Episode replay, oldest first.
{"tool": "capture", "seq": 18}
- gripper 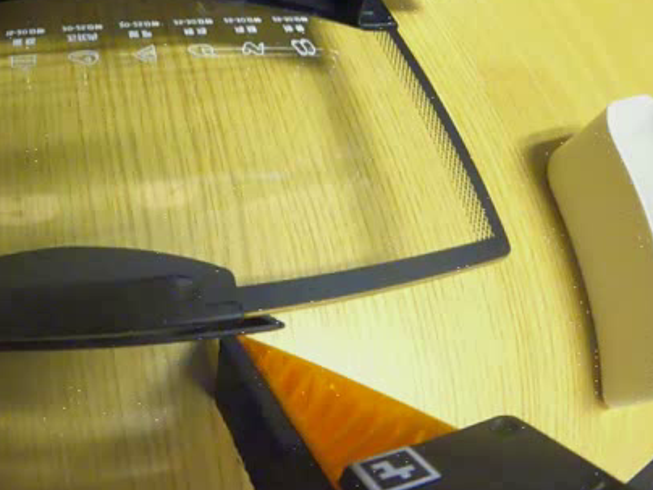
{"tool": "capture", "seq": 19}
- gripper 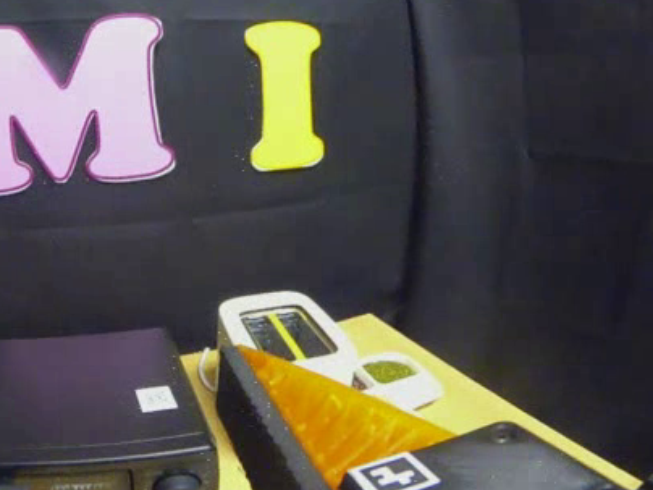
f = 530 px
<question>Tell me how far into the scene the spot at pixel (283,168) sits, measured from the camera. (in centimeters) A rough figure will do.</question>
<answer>105 centimeters</answer>
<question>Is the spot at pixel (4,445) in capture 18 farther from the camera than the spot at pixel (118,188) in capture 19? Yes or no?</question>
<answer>no</answer>
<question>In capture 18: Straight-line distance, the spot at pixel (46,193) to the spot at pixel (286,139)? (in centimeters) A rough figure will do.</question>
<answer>9 centimeters</answer>
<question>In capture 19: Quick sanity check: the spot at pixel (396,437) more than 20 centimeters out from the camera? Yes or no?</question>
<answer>no</answer>
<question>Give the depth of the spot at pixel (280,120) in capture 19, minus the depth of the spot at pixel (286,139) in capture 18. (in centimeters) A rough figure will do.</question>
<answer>82 centimeters</answer>
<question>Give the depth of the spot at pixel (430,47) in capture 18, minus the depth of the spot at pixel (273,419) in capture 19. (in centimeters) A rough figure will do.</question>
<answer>13 centimeters</answer>
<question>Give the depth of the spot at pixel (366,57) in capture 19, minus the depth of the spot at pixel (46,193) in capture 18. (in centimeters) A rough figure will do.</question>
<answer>95 centimeters</answer>
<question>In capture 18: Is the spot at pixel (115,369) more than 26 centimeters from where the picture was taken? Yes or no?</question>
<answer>no</answer>
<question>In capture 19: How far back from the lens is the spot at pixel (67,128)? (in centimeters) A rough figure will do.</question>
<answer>79 centimeters</answer>
